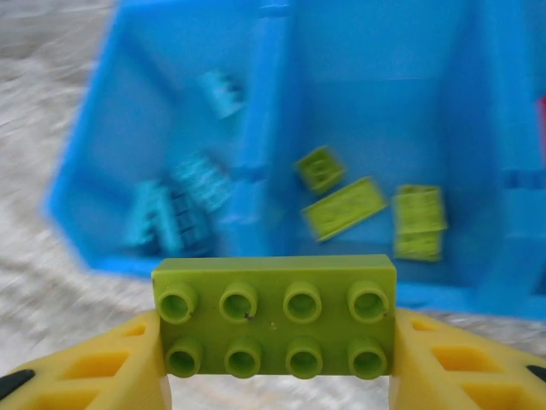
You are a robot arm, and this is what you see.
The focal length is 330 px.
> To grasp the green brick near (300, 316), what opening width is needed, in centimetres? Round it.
About 3 centimetres
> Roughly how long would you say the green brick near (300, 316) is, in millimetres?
About 59 millimetres
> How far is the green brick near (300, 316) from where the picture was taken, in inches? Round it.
About 3 inches
